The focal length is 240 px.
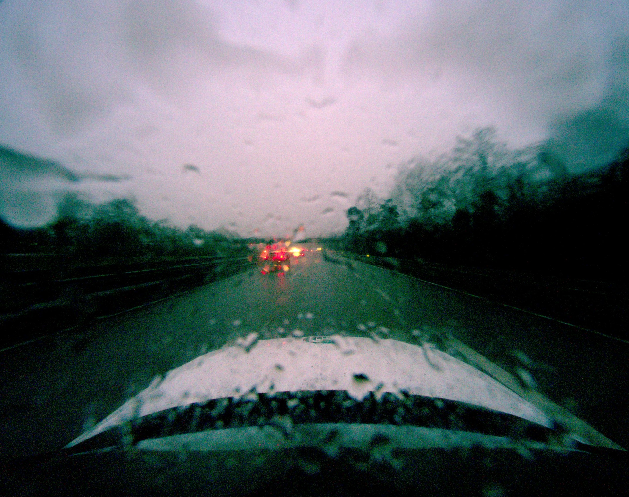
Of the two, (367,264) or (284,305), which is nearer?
(284,305)

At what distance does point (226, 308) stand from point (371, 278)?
25.4 feet

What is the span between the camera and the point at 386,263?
22701 millimetres

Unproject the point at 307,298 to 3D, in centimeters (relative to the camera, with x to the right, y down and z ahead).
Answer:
(-34, 157, 727)

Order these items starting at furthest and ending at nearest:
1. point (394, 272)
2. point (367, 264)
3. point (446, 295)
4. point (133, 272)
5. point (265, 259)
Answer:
point (367, 264) > point (394, 272) > point (265, 259) > point (133, 272) > point (446, 295)

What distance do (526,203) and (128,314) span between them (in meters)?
40.7

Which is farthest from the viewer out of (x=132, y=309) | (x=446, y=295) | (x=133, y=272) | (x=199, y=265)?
(x=199, y=265)

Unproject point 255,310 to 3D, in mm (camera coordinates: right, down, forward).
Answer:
(-1661, 1640, 6154)

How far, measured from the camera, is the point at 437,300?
7280mm

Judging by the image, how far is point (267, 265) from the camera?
50.6 feet

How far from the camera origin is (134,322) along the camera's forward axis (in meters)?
5.29

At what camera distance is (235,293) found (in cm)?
840

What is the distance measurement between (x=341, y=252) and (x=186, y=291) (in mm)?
49867

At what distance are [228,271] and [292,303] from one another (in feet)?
34.6

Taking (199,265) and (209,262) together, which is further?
(209,262)

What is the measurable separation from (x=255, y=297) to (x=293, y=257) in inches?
1444

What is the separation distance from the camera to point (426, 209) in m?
31.9

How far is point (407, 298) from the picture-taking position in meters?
7.20

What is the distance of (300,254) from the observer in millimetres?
44186

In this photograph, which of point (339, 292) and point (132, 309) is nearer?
point (132, 309)

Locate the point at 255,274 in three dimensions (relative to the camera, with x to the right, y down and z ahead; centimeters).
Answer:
(-409, 172, 1512)

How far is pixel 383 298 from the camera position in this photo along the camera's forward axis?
733cm

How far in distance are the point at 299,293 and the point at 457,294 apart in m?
5.65
